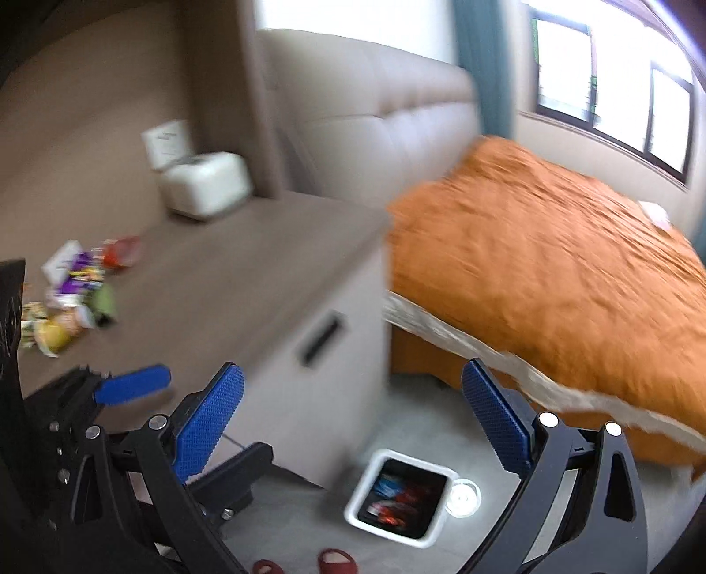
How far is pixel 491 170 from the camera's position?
113.5 cm

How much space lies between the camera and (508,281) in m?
0.605

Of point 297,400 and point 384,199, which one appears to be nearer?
point 297,400

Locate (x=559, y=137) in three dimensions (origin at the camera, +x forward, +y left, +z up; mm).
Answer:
(1378, -1612, 1195)

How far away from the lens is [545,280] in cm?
60.0

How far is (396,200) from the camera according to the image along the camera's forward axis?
2.515 ft

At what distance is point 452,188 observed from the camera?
1.010 m

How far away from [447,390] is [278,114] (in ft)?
3.452

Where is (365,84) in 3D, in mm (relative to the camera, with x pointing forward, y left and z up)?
(555, -36, 538)

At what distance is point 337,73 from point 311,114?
0.133m

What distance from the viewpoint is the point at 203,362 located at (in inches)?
7.80

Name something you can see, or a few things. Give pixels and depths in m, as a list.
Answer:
- bin (399,497): 0.649 m
- bedside cabinet (247,283): 0.269 m

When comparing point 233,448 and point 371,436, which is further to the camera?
point 371,436

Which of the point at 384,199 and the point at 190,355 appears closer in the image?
the point at 190,355

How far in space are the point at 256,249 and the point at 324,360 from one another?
169mm

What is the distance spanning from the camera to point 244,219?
38.4 centimetres

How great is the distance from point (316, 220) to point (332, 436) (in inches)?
16.63

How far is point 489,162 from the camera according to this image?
1168 millimetres
